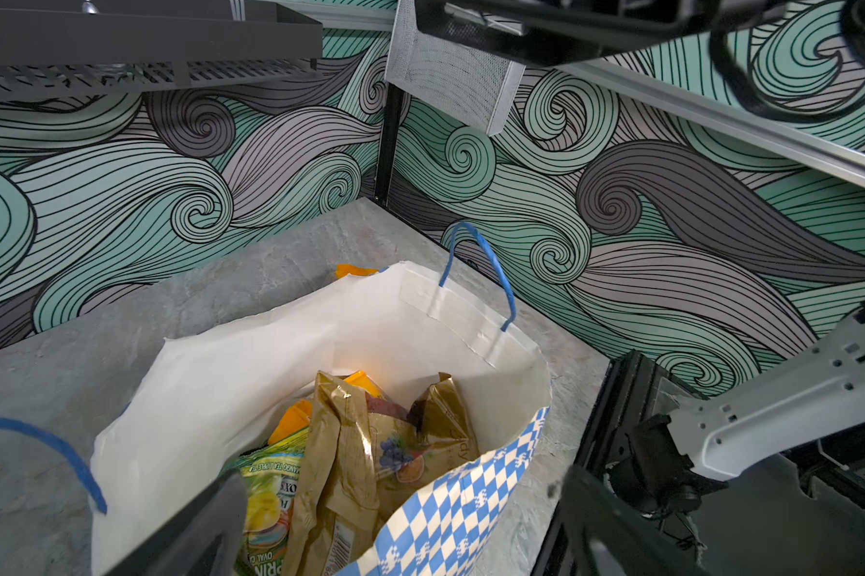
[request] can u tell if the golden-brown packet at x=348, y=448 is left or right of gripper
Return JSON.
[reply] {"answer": "left"}
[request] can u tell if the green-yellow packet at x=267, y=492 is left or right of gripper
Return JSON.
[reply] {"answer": "left"}
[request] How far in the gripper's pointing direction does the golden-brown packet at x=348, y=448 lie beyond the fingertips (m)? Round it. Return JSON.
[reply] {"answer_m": 0.14}
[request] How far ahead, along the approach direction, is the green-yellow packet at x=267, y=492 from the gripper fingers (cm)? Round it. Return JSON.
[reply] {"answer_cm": 15}
